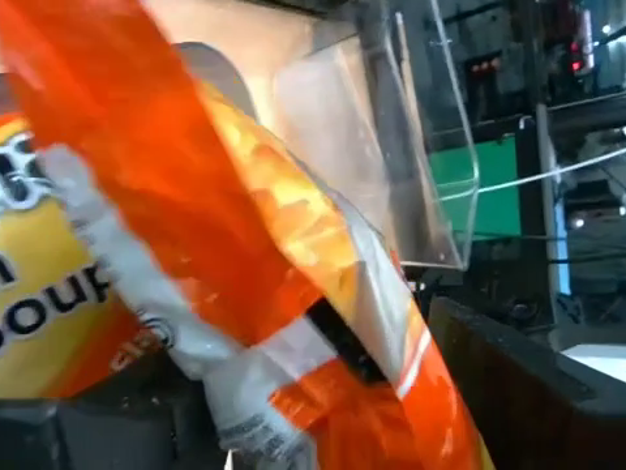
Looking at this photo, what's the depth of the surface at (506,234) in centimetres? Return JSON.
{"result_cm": 95.0}

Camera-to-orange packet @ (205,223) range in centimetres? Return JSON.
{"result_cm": 6.6}

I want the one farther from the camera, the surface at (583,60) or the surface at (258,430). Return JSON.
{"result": "surface at (583,60)"}

